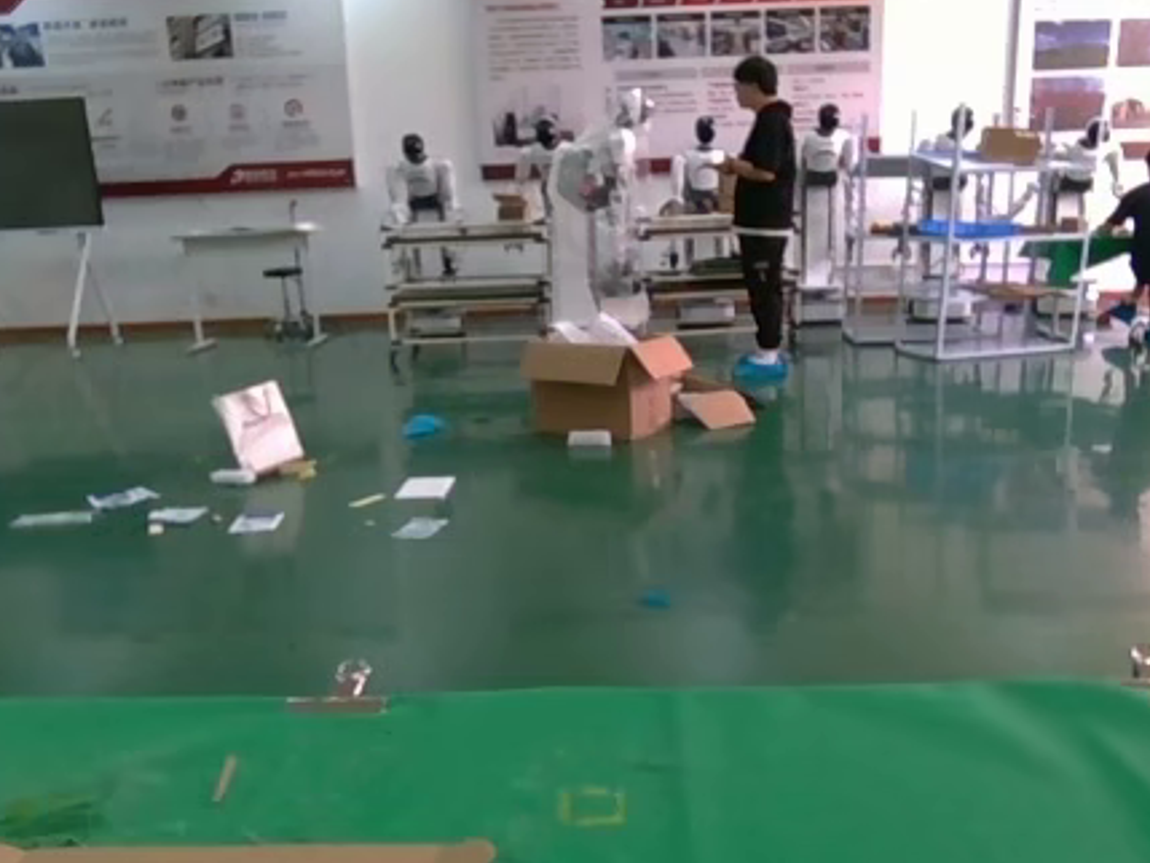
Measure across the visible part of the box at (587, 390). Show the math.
Physical span ≈ 56.5 cm
Edge pixels: (532, 392), (671, 389)
Span in pixels = √((671 - 532)² + (392 - 389)²) = 139 px
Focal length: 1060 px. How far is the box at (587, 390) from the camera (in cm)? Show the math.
Depth = focal length · physical span / span in pixels = 1060 · 56.5 / 139 = 430.9 cm
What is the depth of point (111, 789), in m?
0.656
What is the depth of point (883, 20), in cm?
557.2
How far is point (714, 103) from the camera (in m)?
5.825
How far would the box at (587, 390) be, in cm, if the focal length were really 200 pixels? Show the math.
Depth = focal length · physical span / span in pixels = 200 · 56.5 / 139 = 81.3 cm
